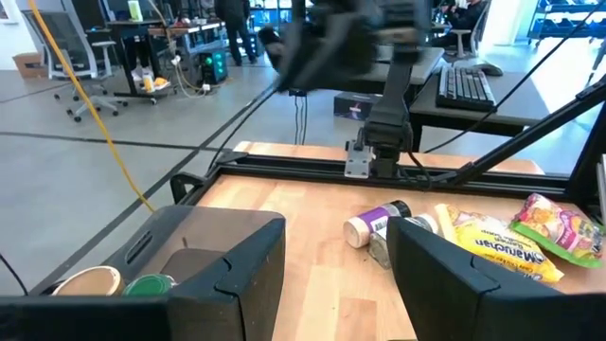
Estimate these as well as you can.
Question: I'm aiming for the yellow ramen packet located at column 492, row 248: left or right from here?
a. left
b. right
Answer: b

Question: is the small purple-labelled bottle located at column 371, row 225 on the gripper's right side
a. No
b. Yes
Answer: b

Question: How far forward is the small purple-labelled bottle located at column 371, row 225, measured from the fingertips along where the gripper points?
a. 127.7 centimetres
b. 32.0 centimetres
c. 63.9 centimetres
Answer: b

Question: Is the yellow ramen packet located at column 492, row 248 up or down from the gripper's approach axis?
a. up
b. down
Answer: b

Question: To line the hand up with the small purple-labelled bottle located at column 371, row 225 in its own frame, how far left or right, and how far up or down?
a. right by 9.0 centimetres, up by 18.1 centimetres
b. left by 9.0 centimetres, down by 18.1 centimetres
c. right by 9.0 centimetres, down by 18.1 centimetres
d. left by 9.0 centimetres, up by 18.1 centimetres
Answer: c

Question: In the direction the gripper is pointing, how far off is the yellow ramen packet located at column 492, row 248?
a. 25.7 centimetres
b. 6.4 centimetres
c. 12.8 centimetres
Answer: a

